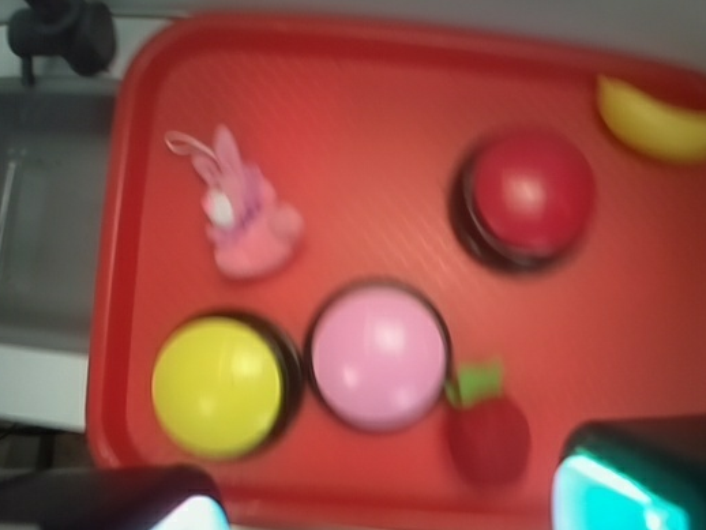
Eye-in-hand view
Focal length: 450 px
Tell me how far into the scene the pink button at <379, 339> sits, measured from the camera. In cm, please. 24.0 centimetres.
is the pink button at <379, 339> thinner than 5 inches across Yes
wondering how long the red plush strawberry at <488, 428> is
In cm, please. Roughly 7.0 centimetres at its longest.
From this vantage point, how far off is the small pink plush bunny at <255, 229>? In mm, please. I'd say 244 millimetres.
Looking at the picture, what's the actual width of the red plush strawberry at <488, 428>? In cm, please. Just about 4.5 centimetres.
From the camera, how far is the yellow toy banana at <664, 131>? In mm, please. Close to 276 millimetres.
